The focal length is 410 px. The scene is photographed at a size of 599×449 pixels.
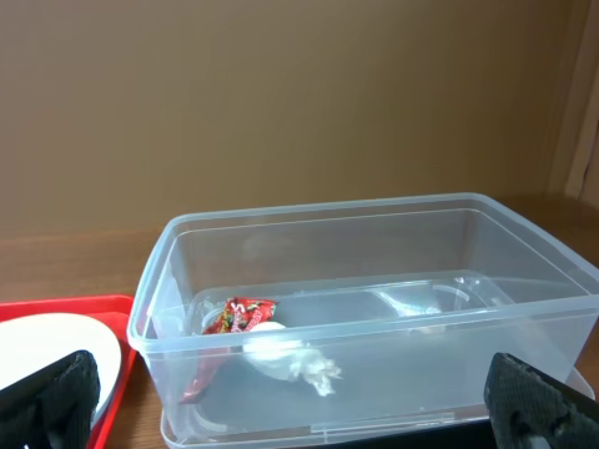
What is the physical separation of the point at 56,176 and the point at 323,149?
382 millimetres

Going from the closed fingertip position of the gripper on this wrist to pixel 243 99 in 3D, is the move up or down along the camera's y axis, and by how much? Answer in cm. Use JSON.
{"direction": "up", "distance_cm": 20.6}

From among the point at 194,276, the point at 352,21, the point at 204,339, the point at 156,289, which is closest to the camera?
the point at 204,339

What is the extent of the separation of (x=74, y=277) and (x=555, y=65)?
0.722 meters

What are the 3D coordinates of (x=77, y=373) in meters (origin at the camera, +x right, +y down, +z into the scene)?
(-0.047, 0.032, 0.085)

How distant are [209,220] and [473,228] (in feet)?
0.863

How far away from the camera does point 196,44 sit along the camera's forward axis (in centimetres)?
51.5

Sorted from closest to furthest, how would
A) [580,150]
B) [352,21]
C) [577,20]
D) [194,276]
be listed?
[194,276]
[352,21]
[577,20]
[580,150]

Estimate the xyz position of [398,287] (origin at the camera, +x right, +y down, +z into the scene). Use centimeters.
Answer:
(10.5, 6.7, 43.3)

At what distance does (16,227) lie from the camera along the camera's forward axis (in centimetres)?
58.3

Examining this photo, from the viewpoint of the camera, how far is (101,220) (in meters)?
0.597

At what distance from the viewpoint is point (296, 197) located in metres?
0.624

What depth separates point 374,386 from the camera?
26.5 cm

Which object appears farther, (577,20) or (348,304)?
(577,20)

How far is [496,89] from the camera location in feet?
1.950

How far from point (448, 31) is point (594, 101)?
0.266 meters

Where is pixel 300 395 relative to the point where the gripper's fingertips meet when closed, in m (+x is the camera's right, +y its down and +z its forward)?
(0.002, 0.076, 0.167)

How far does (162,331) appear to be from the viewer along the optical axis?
0.290m

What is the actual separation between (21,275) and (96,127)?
0.211 metres

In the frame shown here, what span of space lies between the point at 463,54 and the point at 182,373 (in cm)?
55.0

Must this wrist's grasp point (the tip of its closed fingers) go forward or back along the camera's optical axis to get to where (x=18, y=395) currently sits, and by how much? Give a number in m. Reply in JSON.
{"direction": "back", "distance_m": 0.026}

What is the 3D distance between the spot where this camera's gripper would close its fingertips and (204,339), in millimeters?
148

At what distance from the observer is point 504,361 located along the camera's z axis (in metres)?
0.089

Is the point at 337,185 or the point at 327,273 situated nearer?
the point at 327,273

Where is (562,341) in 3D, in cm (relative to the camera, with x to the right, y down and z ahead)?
(17.6, 7.8, 27.3)

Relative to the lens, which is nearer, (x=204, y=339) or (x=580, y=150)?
(x=204, y=339)

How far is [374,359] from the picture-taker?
251 mm
